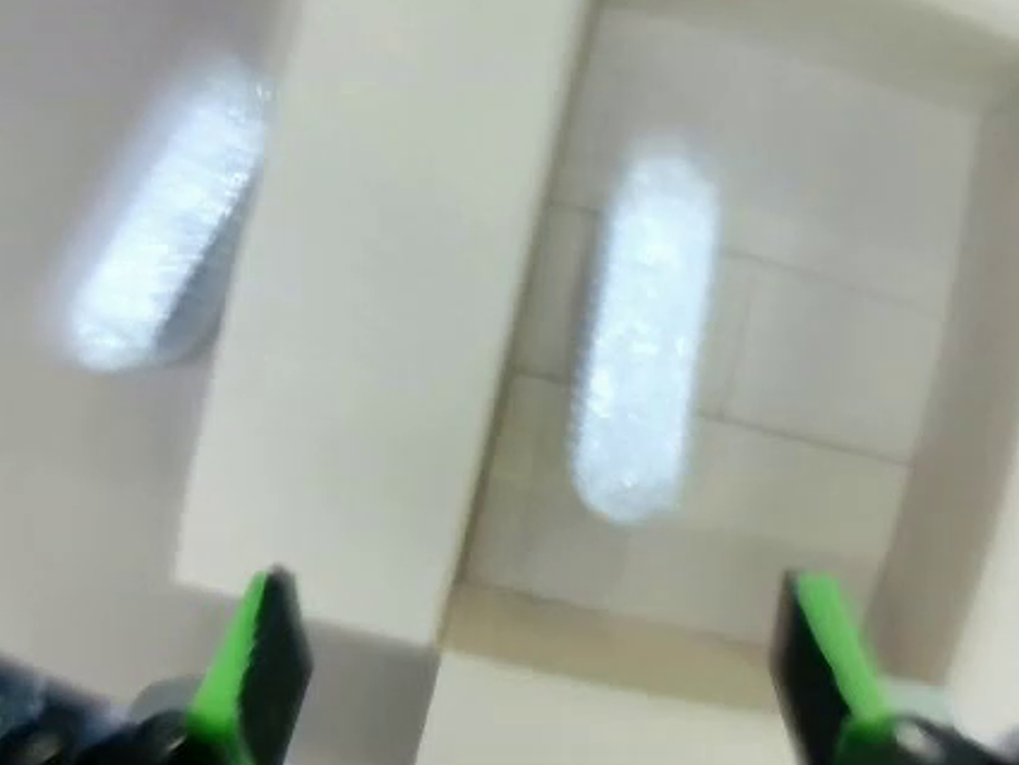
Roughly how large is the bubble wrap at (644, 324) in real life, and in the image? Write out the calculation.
Real span ≈ 17.5 cm
Edges: (617, 521), (668, 151)
Span in the image = √((668 − 617)² + (521 − 151)²) = 373 px
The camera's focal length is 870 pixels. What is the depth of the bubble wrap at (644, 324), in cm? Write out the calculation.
Distance from the camera = focal length × real span / span in the image = 870 × 17.5 / 373 = 40.8 cm
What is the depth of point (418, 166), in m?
0.365
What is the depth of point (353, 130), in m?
0.363
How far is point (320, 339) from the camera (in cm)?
36.6
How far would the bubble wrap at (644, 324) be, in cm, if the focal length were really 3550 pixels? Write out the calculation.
Distance from the camera = focal length × real span / span in the image = 3550 × 17.5 / 373 = 166.6 cm
